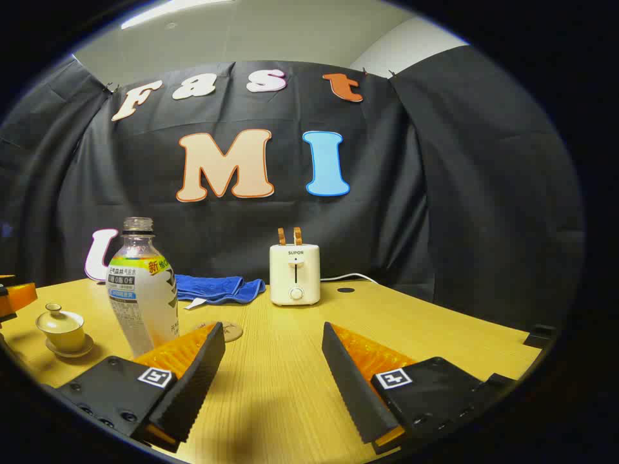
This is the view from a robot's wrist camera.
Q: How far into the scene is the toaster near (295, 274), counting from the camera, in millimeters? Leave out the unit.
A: 520
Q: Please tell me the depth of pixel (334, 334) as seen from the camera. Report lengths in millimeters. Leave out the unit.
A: 131
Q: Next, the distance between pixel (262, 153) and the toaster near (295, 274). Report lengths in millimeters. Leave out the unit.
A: 546
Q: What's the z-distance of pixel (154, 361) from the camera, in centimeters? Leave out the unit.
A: 6.5
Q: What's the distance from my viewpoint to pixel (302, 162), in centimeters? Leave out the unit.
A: 79.5
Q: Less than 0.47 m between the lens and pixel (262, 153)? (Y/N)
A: N
